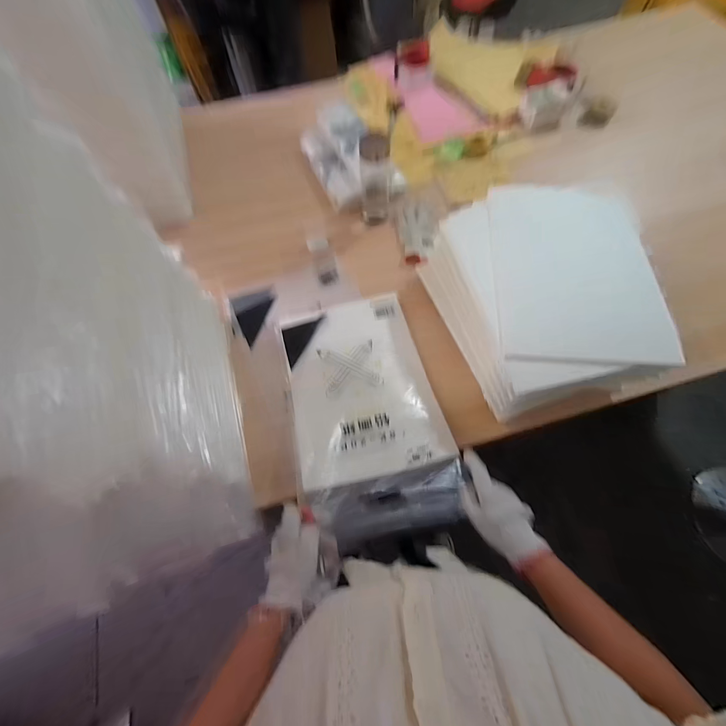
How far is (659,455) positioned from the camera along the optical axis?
53.67 inches

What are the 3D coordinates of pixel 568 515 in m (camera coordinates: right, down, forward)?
(0.907, 0.674, 1.497)

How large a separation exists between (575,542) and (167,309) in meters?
1.755

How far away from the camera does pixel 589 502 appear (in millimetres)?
1480

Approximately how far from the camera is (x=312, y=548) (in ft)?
1.483

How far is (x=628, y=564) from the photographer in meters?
1.359

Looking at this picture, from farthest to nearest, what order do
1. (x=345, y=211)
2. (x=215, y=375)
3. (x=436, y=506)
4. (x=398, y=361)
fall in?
(x=345, y=211) > (x=398, y=361) > (x=215, y=375) > (x=436, y=506)

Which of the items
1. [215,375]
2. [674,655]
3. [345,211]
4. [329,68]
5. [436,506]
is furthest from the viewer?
[329,68]

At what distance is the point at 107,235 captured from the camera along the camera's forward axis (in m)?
0.361

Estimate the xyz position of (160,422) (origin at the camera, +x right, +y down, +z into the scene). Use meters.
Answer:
(-0.205, 0.061, 0.343)

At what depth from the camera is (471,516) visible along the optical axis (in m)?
0.494

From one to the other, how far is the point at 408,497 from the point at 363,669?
0.306 metres

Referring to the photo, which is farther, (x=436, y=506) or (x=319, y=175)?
(x=319, y=175)

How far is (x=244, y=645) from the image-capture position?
0.385 meters

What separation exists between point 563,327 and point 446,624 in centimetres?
49.9

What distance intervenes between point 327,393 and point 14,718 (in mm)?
1506

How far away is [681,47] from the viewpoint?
96.1 cm

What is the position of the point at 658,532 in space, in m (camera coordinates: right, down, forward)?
(1.169, 0.672, 1.340)

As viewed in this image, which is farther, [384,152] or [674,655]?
[674,655]

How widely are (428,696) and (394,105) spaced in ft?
3.955

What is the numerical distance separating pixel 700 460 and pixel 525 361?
4.070ft

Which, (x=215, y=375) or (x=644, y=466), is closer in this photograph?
(x=215, y=375)

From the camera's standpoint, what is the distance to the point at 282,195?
1.637 m
